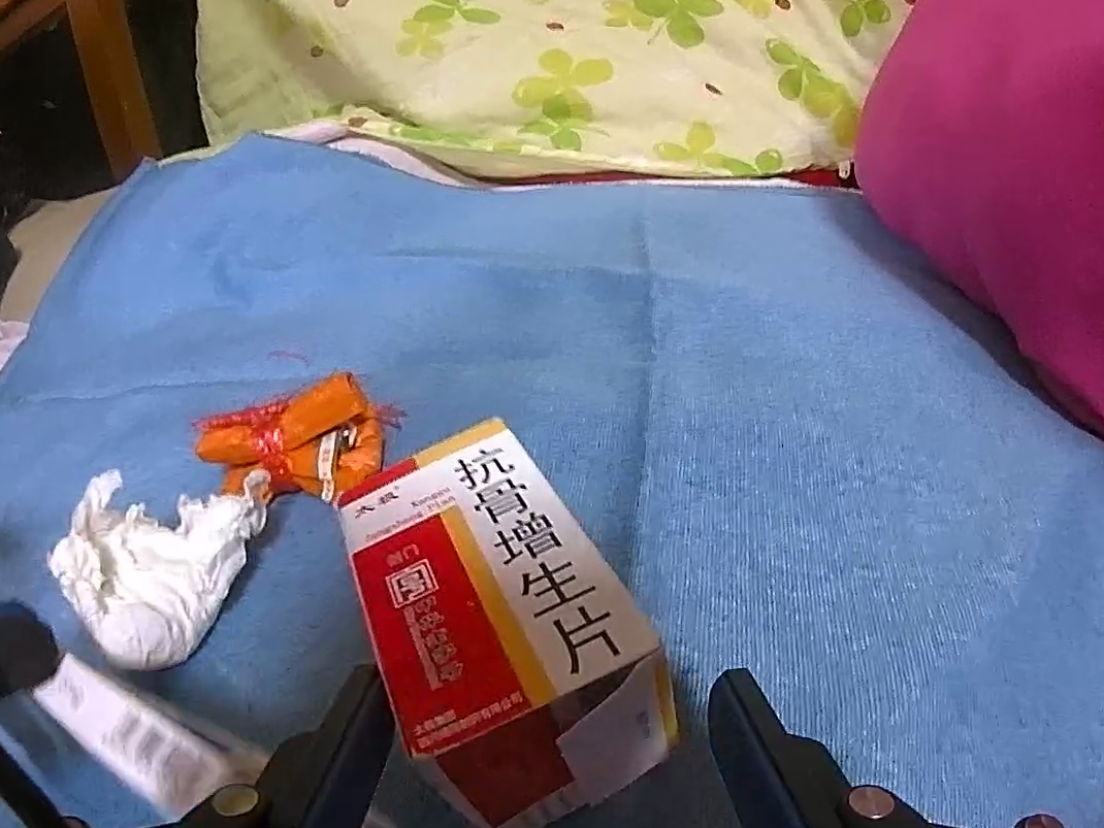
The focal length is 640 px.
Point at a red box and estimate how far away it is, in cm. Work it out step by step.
Pixel: (506, 627)
Endpoints: (387, 690), (614, 573)
Apparent size = sqrt((614 - 387)**2 + (690 - 573)**2) = 255 px
True size ~ 4.5 cm
Distance = focal length * true size / apparent size = 640 * 4.5 / 255 = 11.3 cm
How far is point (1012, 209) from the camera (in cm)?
21.2
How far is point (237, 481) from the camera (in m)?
0.210
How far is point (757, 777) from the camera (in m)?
0.086
